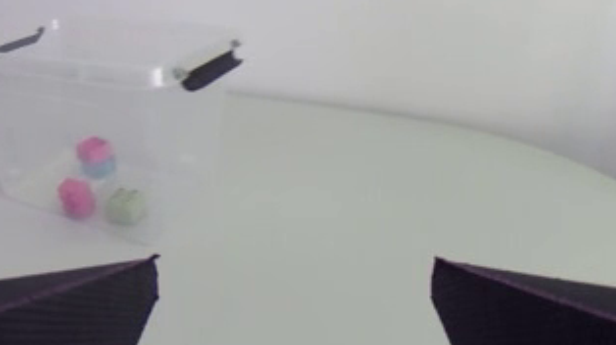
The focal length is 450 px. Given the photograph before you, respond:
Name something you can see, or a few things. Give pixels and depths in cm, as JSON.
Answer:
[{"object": "container", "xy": [91, 120], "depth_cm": 34.1}]

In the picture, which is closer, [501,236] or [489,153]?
[501,236]

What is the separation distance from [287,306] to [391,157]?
1.041 feet

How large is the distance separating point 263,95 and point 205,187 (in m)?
0.343

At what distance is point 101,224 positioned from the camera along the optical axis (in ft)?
1.344

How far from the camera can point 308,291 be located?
1.222ft

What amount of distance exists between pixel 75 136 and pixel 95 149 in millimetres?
23

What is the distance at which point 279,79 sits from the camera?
2.571 feet

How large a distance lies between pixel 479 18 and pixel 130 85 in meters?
0.590

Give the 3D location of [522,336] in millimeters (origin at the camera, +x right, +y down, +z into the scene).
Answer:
(37, 28, 67)

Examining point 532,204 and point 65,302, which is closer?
point 65,302

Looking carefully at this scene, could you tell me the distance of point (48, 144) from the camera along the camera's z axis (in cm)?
37.2

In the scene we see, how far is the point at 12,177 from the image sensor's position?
0.412 meters

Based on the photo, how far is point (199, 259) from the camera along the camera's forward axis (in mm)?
394

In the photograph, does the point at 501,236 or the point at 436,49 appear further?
the point at 436,49

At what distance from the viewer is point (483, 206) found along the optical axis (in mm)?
517

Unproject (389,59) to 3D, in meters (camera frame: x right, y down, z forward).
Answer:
(0.139, -0.192, 0.736)

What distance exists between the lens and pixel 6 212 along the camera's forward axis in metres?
0.411
